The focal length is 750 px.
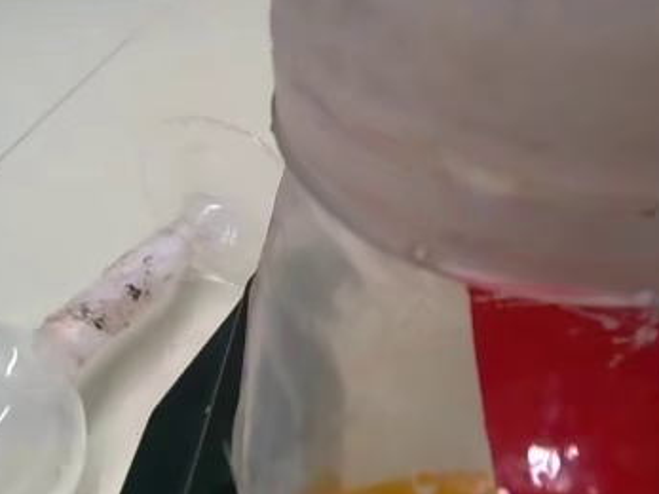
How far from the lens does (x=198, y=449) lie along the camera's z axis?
0.066m

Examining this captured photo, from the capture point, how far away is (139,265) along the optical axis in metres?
0.244

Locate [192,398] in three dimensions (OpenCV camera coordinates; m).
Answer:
(-0.012, 0.014, 0.071)

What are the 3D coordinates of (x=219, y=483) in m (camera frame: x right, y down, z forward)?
(-0.009, 0.019, 0.063)

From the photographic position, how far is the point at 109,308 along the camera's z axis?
23.0 cm

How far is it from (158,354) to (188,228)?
4.4 centimetres

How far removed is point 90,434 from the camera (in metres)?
0.247

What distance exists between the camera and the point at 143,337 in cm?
27.3

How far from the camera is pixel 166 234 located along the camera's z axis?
26.2cm

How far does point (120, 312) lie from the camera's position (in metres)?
0.232

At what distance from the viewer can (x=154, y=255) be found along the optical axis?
0.250m

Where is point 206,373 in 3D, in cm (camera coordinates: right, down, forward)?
(-1.1, 1.2, 7.2)

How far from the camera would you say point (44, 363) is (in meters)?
0.213
